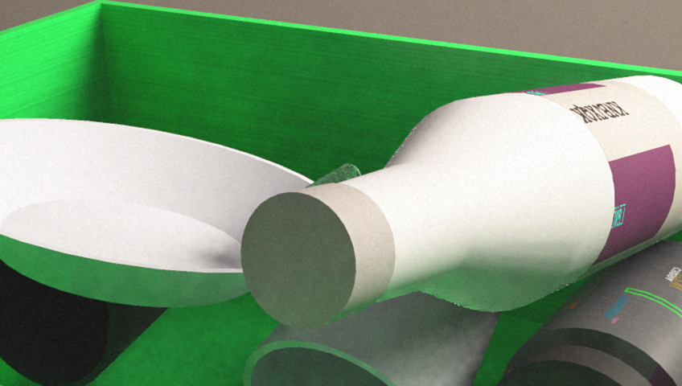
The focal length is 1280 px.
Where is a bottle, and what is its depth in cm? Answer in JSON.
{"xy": [480, 205], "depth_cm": 31.7}
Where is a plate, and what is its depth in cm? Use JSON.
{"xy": [129, 211], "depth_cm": 47.7}
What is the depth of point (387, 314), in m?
0.409
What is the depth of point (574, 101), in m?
0.375
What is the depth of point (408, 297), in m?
0.417
